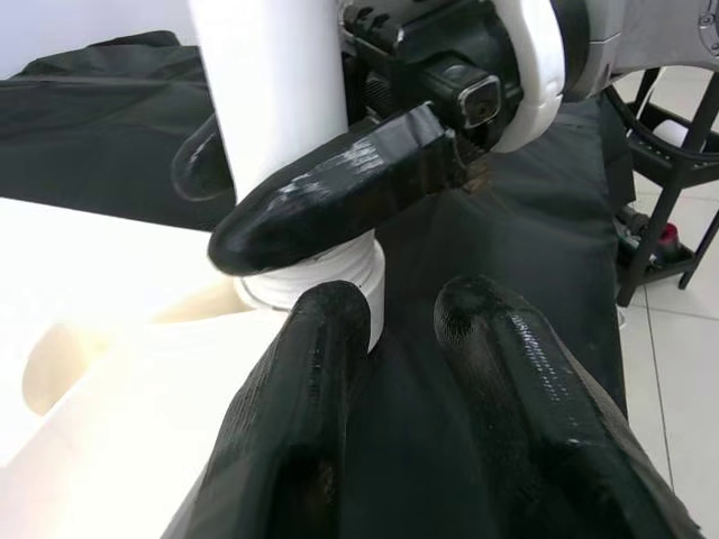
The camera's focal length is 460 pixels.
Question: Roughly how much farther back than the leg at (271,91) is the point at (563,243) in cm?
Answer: 12.1 cm

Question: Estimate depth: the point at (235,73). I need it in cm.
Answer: 12.2 cm

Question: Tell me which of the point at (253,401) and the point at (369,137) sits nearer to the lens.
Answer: the point at (253,401)

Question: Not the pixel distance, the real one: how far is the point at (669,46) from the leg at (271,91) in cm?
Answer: 12.2 cm

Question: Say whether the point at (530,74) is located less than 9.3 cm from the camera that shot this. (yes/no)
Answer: no

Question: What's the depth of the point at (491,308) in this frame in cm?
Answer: 7.8 cm

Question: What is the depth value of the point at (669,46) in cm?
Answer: 14.0 cm

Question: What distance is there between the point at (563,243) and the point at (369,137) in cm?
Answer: 16.4 cm

